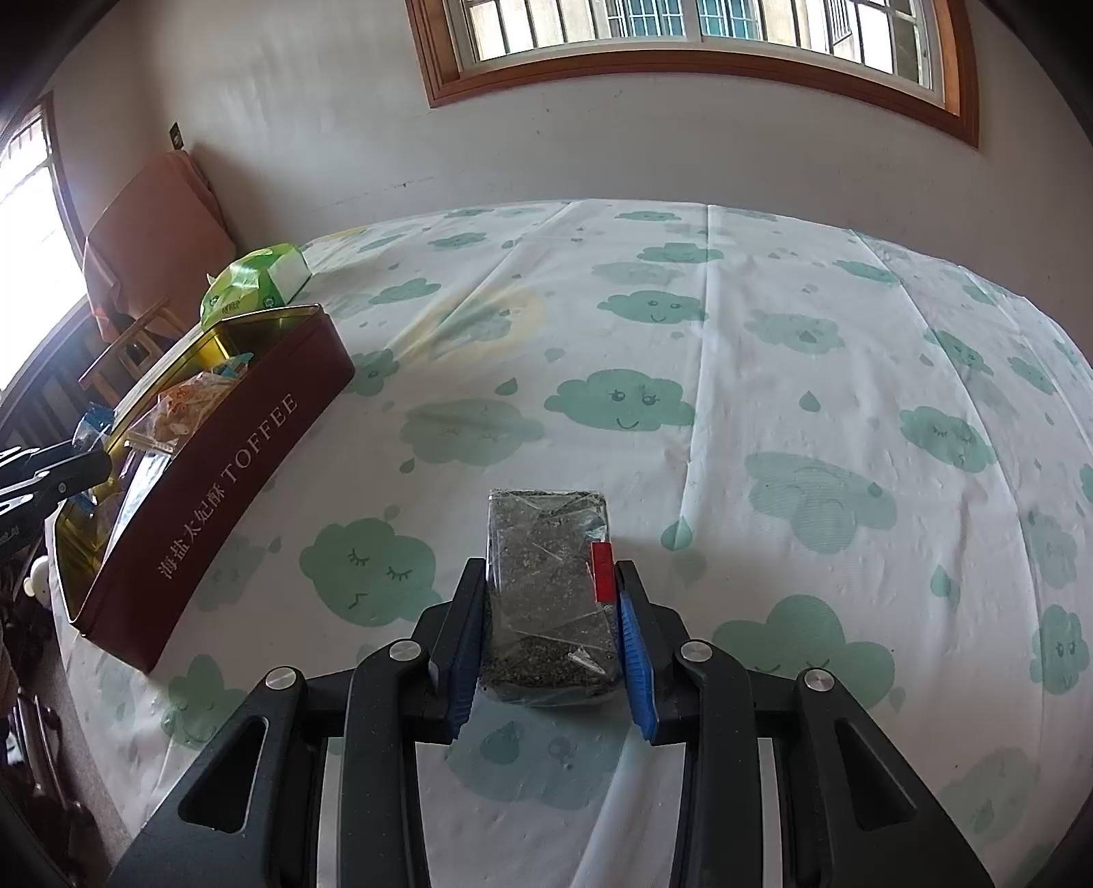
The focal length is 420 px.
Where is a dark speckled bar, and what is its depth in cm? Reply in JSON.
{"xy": [547, 547], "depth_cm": 11.5}
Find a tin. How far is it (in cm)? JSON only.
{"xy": [226, 491], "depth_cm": 17.0}
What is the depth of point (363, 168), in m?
1.130
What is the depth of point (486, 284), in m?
0.302
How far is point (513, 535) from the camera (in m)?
0.118
